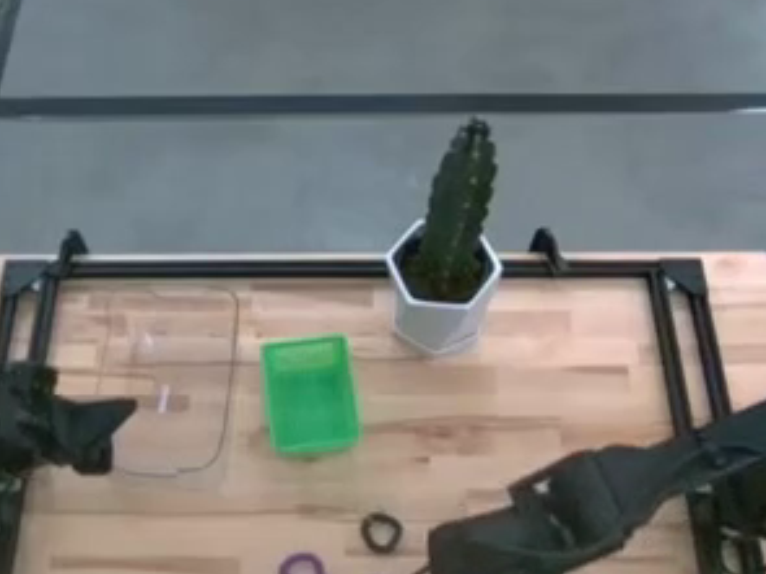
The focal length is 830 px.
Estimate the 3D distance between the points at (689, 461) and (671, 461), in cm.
1.3
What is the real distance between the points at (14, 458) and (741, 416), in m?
0.659
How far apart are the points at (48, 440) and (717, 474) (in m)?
0.601
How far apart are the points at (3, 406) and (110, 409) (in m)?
0.106
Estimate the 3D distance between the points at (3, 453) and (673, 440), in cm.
61.7
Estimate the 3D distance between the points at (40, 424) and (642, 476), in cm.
54.2
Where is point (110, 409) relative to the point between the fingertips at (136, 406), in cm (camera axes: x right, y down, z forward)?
-2.4, 0.2, -1.0
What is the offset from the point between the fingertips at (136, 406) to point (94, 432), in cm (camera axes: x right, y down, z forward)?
-3.6, 2.5, -2.0
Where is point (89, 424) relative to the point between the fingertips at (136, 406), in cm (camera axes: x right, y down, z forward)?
-4.3, 1.8, -1.4
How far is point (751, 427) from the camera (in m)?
0.633
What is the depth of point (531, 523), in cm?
66.8
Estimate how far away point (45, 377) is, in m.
0.863
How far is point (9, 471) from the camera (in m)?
0.825
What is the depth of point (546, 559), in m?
0.655
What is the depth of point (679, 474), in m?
0.634
